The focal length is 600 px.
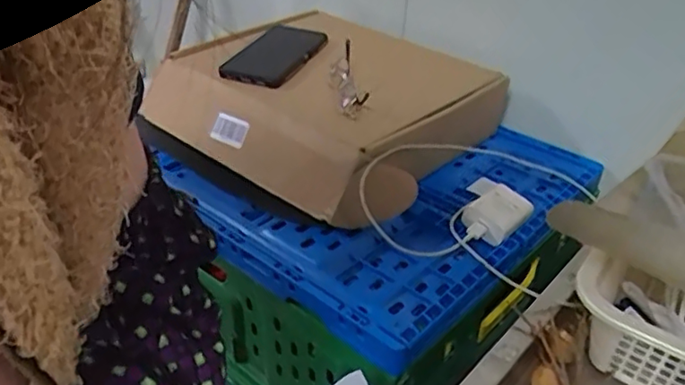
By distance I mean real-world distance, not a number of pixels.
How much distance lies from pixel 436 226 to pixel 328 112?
0.534ft

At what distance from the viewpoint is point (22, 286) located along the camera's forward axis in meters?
0.223

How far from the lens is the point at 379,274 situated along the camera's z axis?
557 mm

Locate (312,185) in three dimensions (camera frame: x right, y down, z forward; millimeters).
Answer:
(-30, -7, 593)

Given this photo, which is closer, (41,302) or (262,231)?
(41,302)

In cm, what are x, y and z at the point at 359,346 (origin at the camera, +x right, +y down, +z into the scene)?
(1.4, 12.7, 49.6)

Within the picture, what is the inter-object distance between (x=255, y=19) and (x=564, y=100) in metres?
0.504

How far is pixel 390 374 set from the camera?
48.6 centimetres

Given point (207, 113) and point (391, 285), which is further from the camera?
point (207, 113)

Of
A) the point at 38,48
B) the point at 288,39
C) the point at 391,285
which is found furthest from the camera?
the point at 288,39

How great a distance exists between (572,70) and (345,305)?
0.391 meters

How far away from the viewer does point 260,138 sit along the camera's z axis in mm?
632

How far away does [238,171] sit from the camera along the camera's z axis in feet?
2.093

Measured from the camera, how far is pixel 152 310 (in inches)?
12.30

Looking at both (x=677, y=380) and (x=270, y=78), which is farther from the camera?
(x=270, y=78)

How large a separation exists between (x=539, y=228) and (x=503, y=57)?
12.84 inches

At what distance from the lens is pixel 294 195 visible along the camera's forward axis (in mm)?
599

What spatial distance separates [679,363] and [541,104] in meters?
0.416

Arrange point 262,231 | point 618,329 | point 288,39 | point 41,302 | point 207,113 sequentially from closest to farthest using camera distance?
point 41,302 < point 618,329 < point 262,231 < point 207,113 < point 288,39

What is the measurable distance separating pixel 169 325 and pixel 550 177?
0.486 m

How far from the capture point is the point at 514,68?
2.709ft

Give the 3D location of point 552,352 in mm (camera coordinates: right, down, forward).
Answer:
(173, 132, 496)

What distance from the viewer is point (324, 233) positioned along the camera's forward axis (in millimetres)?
585
